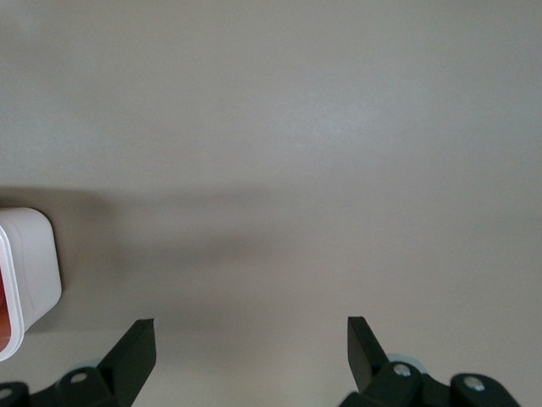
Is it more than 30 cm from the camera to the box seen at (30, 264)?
Yes
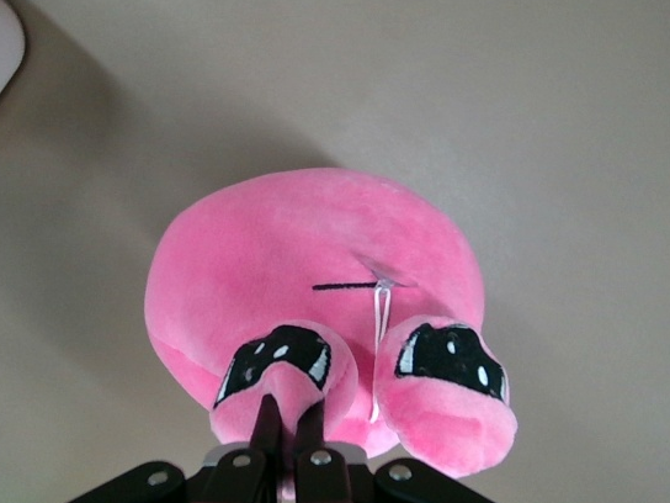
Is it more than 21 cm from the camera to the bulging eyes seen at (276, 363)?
No
